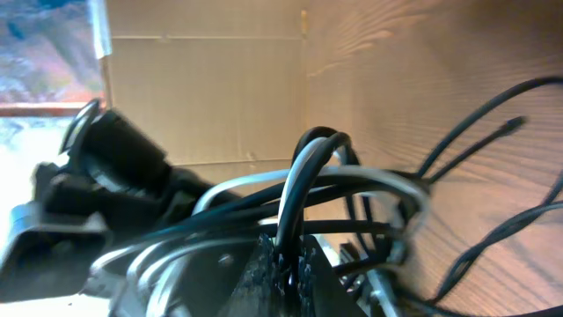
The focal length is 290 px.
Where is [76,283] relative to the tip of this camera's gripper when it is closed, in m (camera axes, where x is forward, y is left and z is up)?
(0.059, 0.110, -0.034)

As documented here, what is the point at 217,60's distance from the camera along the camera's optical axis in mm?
857

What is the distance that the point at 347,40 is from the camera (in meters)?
0.570

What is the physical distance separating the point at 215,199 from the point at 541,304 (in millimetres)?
265

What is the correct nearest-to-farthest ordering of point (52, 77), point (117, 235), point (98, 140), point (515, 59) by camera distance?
1. point (117, 235)
2. point (98, 140)
3. point (515, 59)
4. point (52, 77)

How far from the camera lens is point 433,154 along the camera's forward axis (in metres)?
0.333

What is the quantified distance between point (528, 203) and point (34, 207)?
33.2cm

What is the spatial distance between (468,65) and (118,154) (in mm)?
326

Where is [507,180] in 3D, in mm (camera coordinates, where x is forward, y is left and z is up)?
(245, -198, -21)

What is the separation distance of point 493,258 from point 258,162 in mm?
717

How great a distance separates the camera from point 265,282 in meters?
0.069

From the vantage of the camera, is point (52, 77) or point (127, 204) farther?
point (52, 77)

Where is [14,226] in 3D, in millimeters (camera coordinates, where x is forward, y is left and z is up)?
(127, 119, -31)

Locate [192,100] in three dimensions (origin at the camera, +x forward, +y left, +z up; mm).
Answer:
(864, 263, 171)

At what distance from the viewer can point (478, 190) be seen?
10.80 inches

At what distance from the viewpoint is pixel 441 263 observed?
0.330 m

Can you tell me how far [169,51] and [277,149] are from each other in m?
0.436

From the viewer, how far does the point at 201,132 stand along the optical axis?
0.883 metres

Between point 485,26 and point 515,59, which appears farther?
point 485,26

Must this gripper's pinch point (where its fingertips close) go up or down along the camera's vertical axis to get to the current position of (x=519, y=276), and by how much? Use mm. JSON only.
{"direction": "down", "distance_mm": 66}

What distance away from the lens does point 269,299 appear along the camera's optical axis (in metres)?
0.062

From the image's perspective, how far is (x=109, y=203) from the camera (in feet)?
0.521

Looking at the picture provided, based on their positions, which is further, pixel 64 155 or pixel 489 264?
pixel 489 264

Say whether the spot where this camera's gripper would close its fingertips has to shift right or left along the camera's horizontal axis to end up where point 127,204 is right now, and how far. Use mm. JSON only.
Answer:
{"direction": "left", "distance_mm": 88}

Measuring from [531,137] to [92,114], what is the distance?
0.337 meters

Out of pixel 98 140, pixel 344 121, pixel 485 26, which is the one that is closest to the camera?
pixel 98 140

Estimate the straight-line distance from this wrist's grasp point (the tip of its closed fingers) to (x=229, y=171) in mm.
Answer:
834
